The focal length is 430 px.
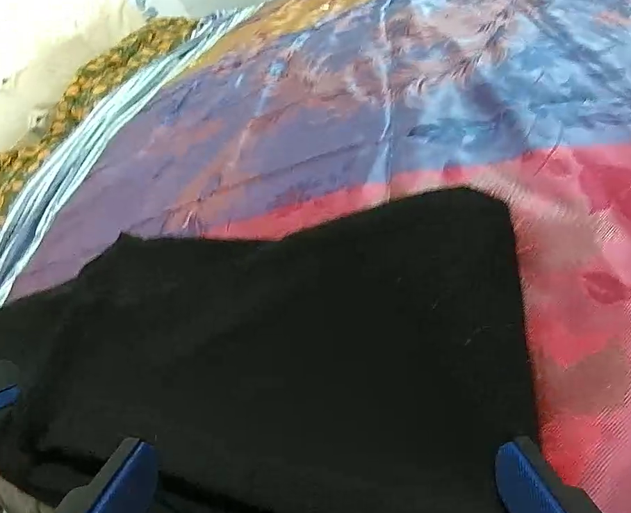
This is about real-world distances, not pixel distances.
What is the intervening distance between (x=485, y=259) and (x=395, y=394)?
6.7 centimetres

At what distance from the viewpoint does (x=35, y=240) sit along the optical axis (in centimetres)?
70.4

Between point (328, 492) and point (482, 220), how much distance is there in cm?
12.9

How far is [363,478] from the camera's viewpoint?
12.1 centimetres

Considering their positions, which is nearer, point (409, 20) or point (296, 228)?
point (296, 228)

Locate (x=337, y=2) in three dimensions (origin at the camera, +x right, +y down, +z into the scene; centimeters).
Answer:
(4.8, -61.6, 89.7)

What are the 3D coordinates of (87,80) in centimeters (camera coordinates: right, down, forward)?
(-71.5, -58.5, 114.5)

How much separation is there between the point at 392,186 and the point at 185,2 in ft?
8.279

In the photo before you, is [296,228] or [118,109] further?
[118,109]

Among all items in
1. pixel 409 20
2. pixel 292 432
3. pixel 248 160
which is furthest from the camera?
pixel 409 20

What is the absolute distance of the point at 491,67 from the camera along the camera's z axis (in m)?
0.349

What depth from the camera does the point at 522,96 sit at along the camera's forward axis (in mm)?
296

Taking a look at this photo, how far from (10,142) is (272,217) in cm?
117.7

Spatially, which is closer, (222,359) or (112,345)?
(222,359)

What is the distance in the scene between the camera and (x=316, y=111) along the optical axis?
0.440m

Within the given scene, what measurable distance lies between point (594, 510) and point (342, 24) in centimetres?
76.4

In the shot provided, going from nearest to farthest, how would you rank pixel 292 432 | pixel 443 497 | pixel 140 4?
1. pixel 443 497
2. pixel 292 432
3. pixel 140 4

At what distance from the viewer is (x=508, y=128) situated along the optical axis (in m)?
0.275

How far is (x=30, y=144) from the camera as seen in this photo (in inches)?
42.32

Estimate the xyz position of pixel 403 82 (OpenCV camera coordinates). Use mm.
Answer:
(86, -177, 400)

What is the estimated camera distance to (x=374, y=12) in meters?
0.652

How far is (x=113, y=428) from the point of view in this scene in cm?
18.6

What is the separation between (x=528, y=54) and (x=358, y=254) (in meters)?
0.300
